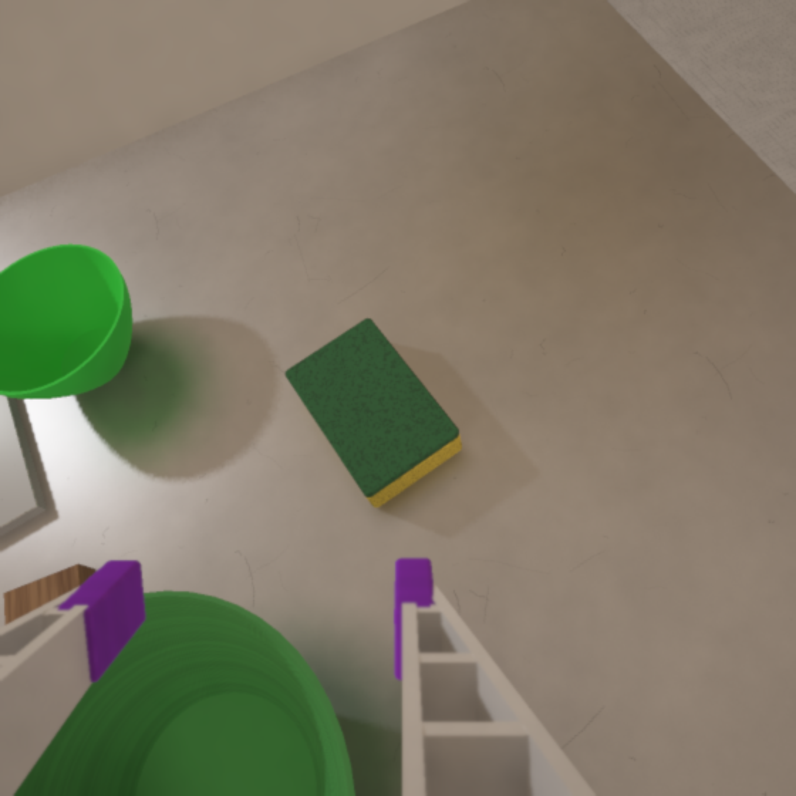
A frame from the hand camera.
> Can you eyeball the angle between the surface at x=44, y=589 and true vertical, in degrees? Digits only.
90
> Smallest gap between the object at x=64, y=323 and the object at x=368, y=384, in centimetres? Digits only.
11.2
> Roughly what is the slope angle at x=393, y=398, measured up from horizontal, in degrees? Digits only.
0
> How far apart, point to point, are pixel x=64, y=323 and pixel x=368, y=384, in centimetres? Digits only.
25.4
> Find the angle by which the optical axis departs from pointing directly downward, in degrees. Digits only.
27
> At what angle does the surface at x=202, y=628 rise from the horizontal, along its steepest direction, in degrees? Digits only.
67
